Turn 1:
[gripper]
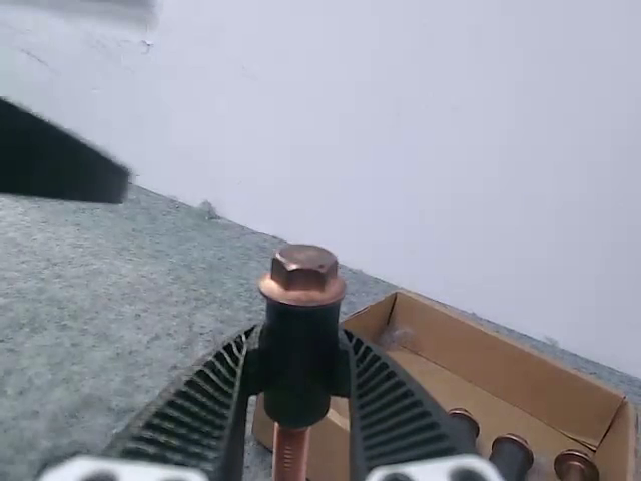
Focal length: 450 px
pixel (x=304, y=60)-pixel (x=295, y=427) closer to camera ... pixel (x=295, y=427)
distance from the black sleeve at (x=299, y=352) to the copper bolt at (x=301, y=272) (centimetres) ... 2.0
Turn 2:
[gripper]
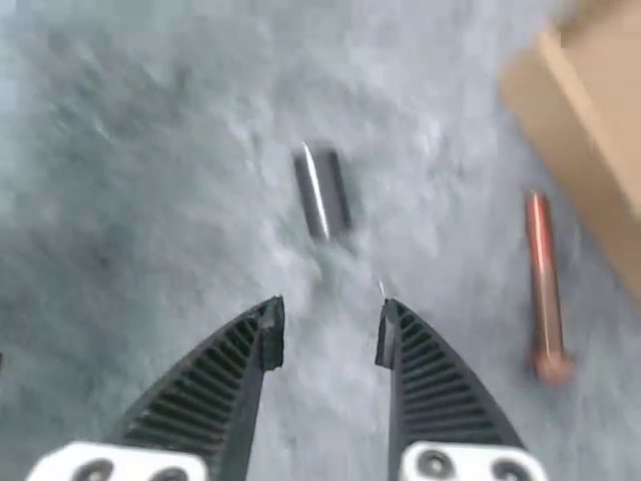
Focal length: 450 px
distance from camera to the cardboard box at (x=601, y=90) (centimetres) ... 20.1
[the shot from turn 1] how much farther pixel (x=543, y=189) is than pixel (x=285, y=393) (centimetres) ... 35.3
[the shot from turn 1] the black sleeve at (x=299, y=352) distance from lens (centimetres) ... 11.1
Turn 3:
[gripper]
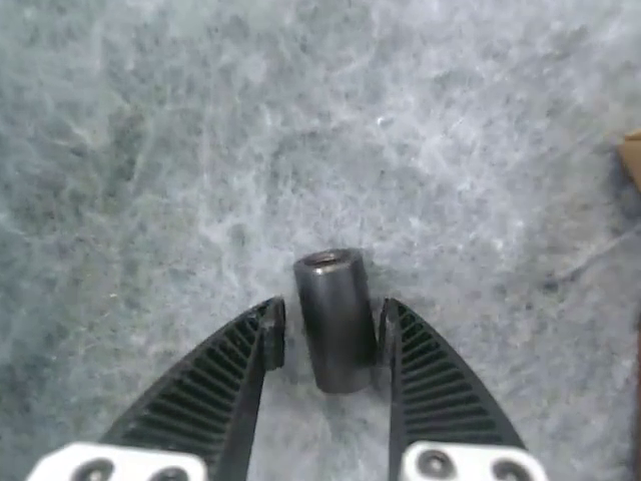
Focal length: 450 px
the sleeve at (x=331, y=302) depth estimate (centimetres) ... 12.2
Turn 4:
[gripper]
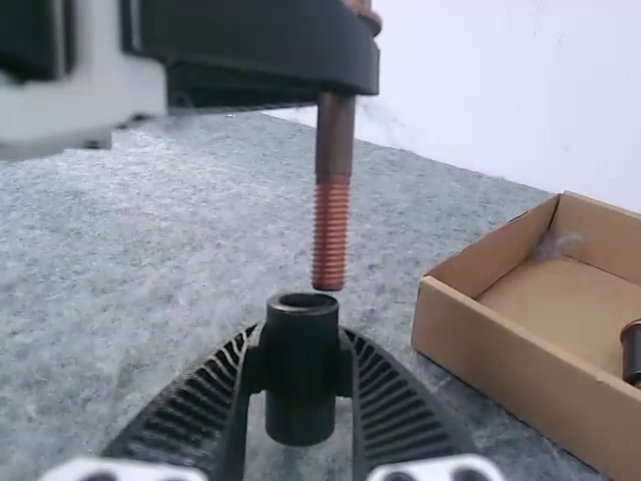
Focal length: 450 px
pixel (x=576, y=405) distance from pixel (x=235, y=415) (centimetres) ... 13.8
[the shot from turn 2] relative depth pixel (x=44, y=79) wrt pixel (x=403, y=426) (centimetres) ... 11.0
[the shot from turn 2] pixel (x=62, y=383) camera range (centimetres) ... 19.8
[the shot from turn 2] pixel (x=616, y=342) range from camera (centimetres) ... 20.2
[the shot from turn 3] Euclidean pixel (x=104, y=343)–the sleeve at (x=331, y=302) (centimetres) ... 7.3
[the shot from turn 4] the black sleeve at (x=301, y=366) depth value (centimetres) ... 11.9
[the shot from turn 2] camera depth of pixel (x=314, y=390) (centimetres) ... 20.0
